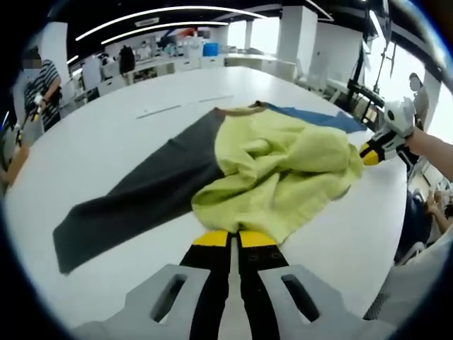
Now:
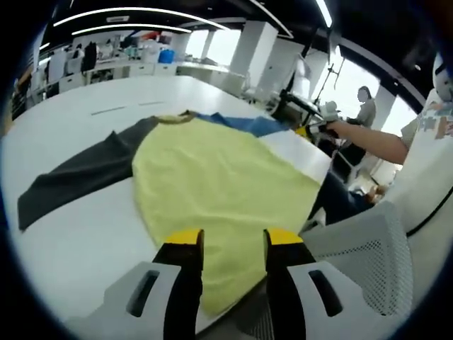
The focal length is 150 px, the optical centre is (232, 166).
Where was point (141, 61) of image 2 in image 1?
[185, 57]
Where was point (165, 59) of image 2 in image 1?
[209, 52]
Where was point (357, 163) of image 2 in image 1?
[414, 162]
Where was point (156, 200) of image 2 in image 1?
hidden
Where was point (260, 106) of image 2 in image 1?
[315, 95]
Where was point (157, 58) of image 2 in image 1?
[201, 52]
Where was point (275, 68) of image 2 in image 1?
[323, 54]
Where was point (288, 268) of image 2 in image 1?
on the gripper
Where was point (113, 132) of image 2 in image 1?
[172, 141]
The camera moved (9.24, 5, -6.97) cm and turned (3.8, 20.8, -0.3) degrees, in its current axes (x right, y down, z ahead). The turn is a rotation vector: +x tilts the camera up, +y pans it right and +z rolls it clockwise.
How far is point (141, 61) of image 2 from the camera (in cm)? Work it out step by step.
In image 1: (185, 57)
Lens distortion: too large to triangulate
Depth ≈ 160.5 cm
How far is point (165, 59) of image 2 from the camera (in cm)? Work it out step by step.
In image 1: (209, 52)
Lens distortion: too large to triangulate
Depth ≈ 179.2 cm
